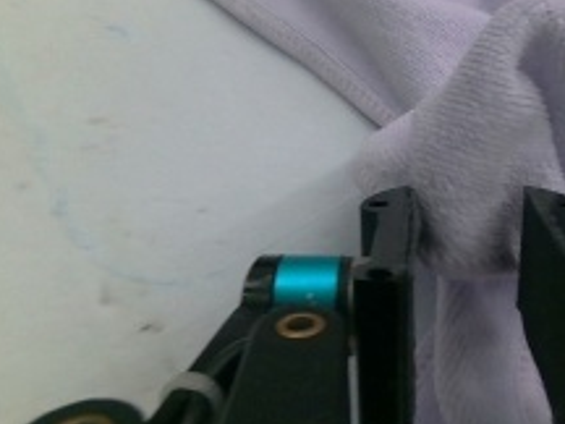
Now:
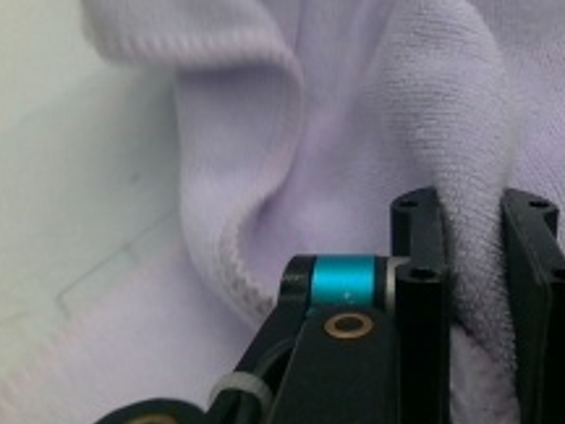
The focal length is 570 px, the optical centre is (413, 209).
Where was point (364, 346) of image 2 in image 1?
on the gripper
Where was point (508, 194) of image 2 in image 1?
moved
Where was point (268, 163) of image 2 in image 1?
hidden
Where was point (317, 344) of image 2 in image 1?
on the gripper
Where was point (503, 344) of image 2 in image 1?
moved
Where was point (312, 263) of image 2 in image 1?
on the gripper
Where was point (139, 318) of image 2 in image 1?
out of view
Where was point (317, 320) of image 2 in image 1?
on the gripper
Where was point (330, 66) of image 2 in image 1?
out of view
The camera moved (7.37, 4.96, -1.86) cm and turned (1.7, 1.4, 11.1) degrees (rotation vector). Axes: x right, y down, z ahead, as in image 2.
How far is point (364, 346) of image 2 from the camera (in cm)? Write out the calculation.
Match in image 1: it moves with the camera, so can't triangulate
Depth by eye ≈ 6.7 cm
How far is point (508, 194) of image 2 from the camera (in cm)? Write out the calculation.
Match in image 1: it moved, so can't triangulate
Depth by eye ≈ 10.5 cm
